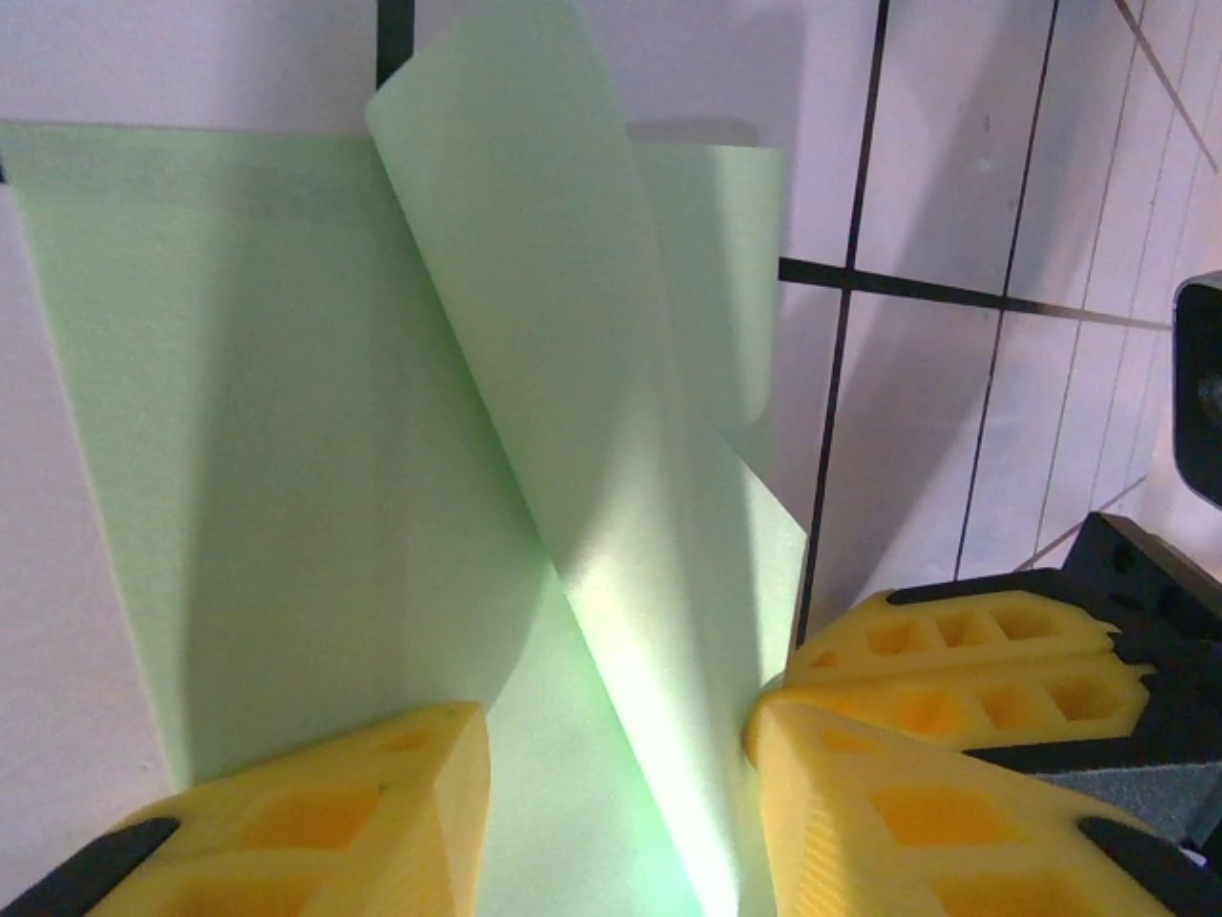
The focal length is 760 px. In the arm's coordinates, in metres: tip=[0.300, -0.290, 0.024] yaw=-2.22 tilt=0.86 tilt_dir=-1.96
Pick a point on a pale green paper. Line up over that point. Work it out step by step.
Pale green paper: pixel (499, 134)
Spot straight below the gripper: (530, 689)
Gap right in the image ≈ -0.012 m
Gap up in the image ≈ 0.069 m
Image right, in the arm's axes = (cos(yaw), sin(yaw)) = (cos(-2.22), sin(-2.22)) = (-0.605, -0.797)
Image up, in the arm's axes = (-sin(yaw), cos(yaw)) = (0.797, -0.605)
Move = gap right × image right + gap up × image up = -0.012 × (-0.605, -0.797) + 0.069 × (0.797, -0.605) = (0.062, -0.032) m
Target = tip + move = (0.300, -0.290) + (0.062, -0.032) = (0.362, -0.322) m
Length of the move = √(0.062² + (-0.032)²) = 0.070 m
Lined up already (within 0.02 m)? 0.070 ≥ 0.02, so no
